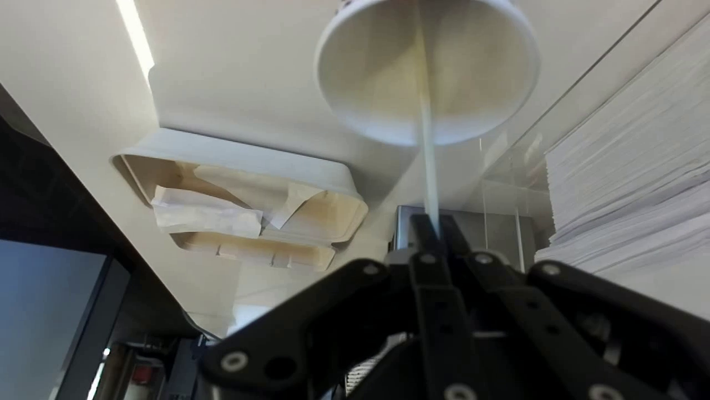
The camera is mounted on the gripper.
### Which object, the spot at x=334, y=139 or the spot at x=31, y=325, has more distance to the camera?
the spot at x=31, y=325

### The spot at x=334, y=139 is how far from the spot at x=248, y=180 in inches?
5.1 inches

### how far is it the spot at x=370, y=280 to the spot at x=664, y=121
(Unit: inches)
9.4 inches

